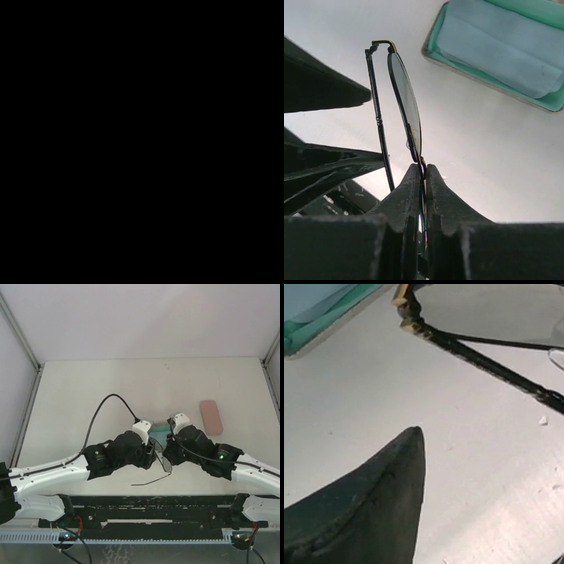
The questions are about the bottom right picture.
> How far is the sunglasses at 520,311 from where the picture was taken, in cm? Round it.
11 cm.
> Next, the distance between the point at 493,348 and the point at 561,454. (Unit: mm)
74 mm.
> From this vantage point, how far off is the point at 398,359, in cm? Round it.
27 cm.
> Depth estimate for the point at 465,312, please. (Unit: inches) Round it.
4 in.
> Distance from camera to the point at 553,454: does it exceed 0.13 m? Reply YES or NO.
YES.
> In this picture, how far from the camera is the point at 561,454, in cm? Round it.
28 cm.
